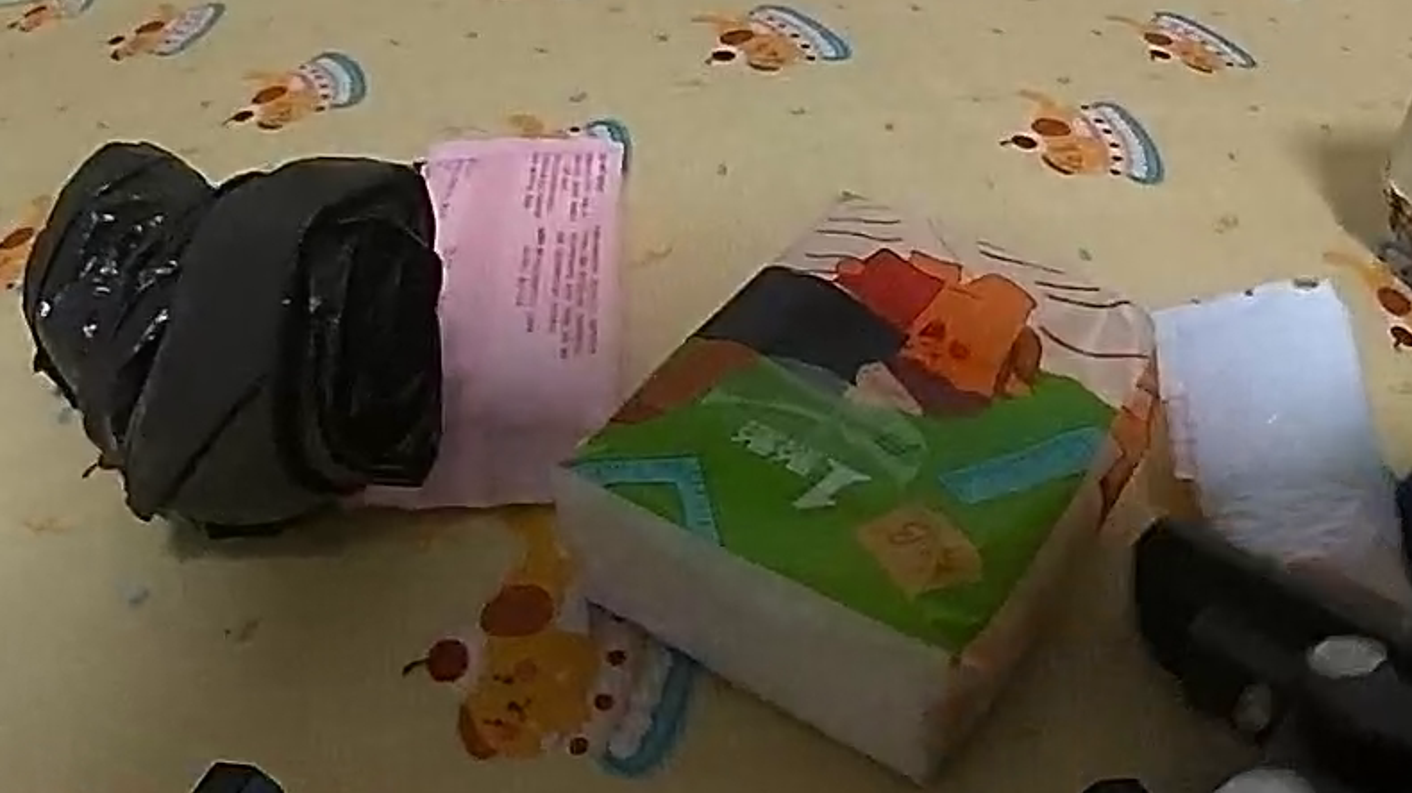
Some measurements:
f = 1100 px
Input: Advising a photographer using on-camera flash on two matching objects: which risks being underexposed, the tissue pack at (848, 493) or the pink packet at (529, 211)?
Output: the pink packet
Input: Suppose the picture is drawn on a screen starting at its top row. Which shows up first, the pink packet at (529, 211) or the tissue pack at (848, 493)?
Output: the pink packet
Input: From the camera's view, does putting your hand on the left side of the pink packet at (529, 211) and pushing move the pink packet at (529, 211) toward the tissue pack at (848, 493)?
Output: yes
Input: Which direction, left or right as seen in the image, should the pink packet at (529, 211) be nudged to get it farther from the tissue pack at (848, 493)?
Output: left
